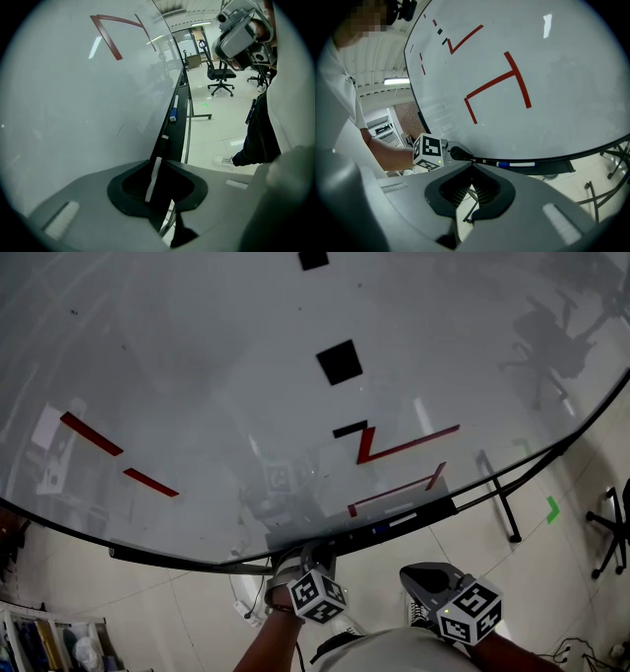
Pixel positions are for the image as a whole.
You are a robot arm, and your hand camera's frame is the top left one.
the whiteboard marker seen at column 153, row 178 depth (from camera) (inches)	4.0
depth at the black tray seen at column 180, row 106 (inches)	7.7
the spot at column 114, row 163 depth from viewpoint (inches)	2.5
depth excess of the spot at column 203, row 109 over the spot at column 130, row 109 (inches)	47.7
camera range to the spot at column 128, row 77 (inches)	3.2
